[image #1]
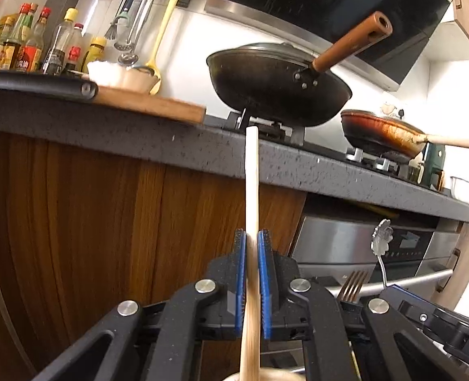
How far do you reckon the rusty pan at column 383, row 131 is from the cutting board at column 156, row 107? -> Measured in 3D, the distance from the rusty pan at column 383, row 131 to the cutting board at column 156, row 107 is 25.3 in.
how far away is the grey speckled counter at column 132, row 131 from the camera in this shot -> The image puts the grey speckled counter at column 132, row 131 at a depth of 8.9 in.
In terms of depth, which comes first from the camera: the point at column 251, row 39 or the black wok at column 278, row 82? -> Of the point at column 251, row 39 and the black wok at column 278, row 82, the one in front from the camera's view is the black wok at column 278, row 82.
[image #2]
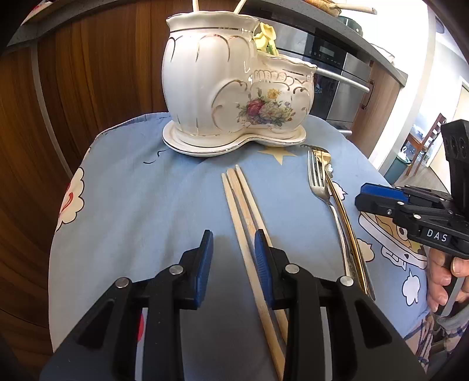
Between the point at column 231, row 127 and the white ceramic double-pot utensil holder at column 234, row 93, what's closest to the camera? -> The nearer to the camera, of the point at column 231, row 127 and the white ceramic double-pot utensil holder at column 234, row 93, is the white ceramic double-pot utensil holder at column 234, row 93.
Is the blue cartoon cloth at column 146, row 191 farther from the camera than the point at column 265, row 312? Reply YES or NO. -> YES
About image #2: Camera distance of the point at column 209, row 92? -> Seen from the camera, the point at column 209, row 92 lies at a depth of 5.0 in.
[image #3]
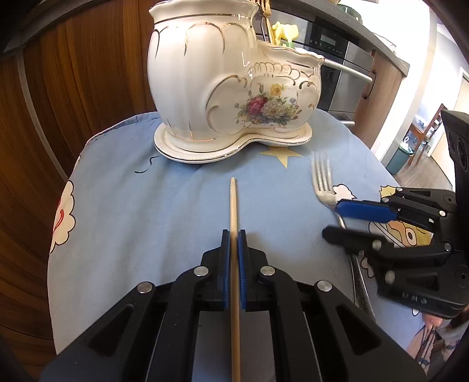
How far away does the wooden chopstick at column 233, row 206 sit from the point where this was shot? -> The z-distance from the camera to the wooden chopstick at column 233, row 206 is 5.7 in.
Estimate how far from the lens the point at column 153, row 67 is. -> The range from the camera to the point at column 153, row 67 is 3.8 in.
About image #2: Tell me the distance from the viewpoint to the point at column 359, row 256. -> The point at column 359, row 256 has a depth from the camera of 4.9 in.
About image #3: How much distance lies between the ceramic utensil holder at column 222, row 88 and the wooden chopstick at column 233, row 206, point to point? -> The Euclidean distance from the ceramic utensil holder at column 222, row 88 to the wooden chopstick at column 233, row 206 measures 3.5 in.
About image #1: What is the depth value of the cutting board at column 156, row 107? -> The cutting board at column 156, row 107 appears at a camera distance of 7.8 in.
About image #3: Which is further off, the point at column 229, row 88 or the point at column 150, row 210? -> For the point at column 229, row 88 versus the point at column 150, row 210, the deeper object is the point at column 150, row 210.
